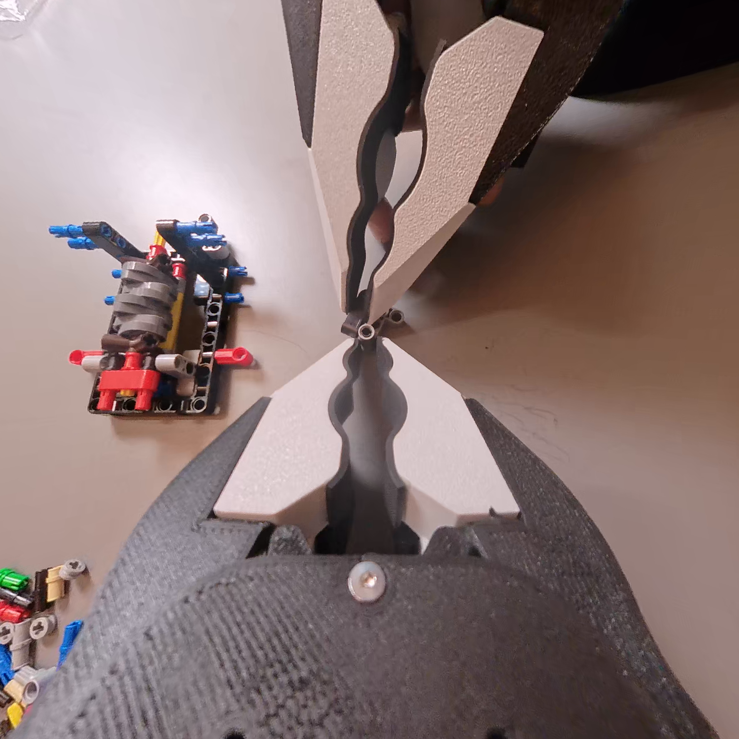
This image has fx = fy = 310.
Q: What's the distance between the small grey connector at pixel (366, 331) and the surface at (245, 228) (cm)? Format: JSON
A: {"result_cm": 10.0}
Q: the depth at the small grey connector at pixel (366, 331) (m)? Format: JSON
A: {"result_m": 0.144}
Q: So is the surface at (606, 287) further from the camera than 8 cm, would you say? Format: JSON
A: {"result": true}
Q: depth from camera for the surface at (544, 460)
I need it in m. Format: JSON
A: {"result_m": 0.140}
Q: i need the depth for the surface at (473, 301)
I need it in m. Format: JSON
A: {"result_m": 0.161}
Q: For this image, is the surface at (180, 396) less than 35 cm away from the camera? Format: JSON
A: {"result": true}
